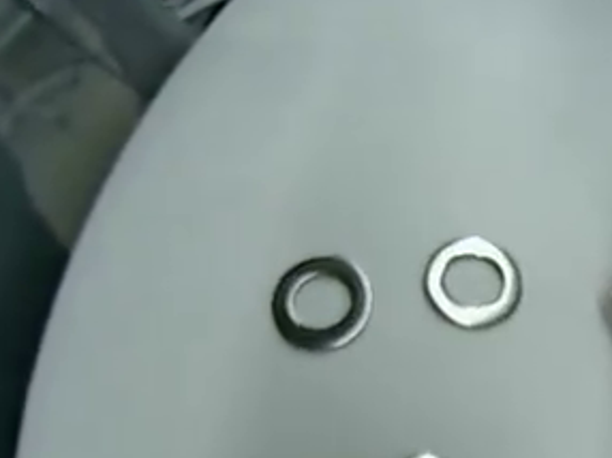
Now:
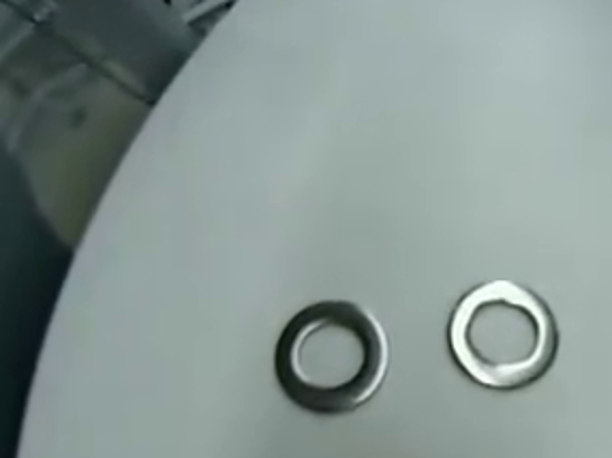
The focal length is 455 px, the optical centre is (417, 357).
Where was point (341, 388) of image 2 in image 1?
[330, 329]
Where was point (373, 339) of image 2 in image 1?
[359, 287]
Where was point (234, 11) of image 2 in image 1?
[226, 10]
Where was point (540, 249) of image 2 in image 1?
[505, 212]
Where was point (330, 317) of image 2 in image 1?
[322, 270]
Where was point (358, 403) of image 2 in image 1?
[346, 342]
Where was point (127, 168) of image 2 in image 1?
[131, 150]
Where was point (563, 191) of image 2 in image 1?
[526, 164]
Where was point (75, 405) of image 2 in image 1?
[83, 360]
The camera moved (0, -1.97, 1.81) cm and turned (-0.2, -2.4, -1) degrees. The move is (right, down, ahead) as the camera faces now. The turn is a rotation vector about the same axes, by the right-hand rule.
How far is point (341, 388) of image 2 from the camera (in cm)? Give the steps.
Match in image 1: (330, 329)
Lens distortion: small
Without the rotation = (330, 329) rotated by (0.2, 2.4, 1) degrees = (350, 326)
Parallax in y = 326 - 388 = -62 px
Pixels from centre = 326 - 357 = -31 px
Depth = (focal length * move down - pixels from centre * move ahead) / parallax = (455 * (-1.97) - (-31) * 1.81) / (-62) = (-896.35 - (-56.11)) / (-62) = -840.24 / (-62) = 13.6 cm
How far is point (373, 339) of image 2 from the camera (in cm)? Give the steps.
Match in image 1: (359, 287)
Lens distortion: small
Without the rotation = (359, 287) rotated by (0.2, 2.4, 1) degrees = (379, 285)
Parallax in y = 285 - 339 = -54 px
Pixels from centre = 285 - 357 = -72 px
Depth = (focal length * move down - pixels from centre * move ahead) / parallax = (455 * (-1.97) - (-72) * 1.81) / (-54) = (-896.35 - (-130.32)) / (-54) = -766.03 / (-54) = 14.2 cm
